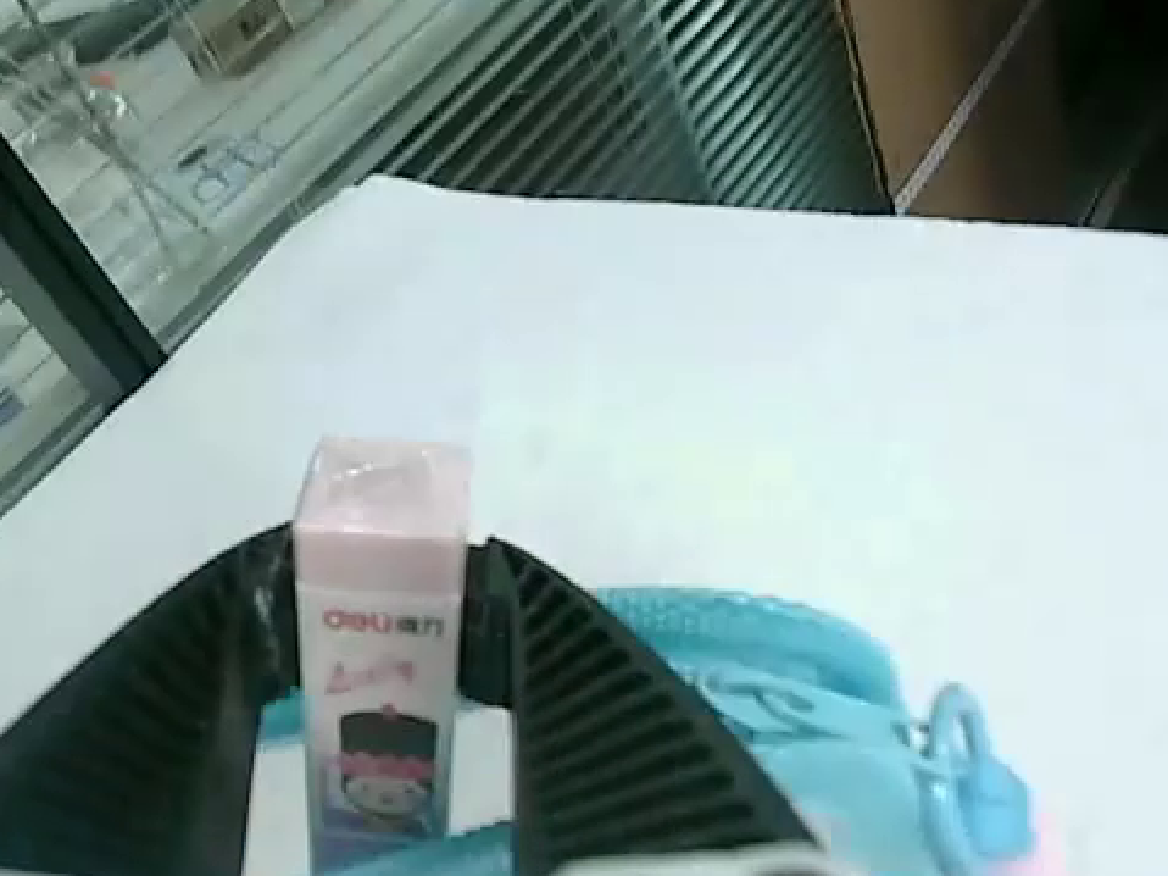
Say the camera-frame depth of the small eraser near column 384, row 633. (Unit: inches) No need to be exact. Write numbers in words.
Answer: five inches
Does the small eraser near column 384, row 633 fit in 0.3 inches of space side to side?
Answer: no
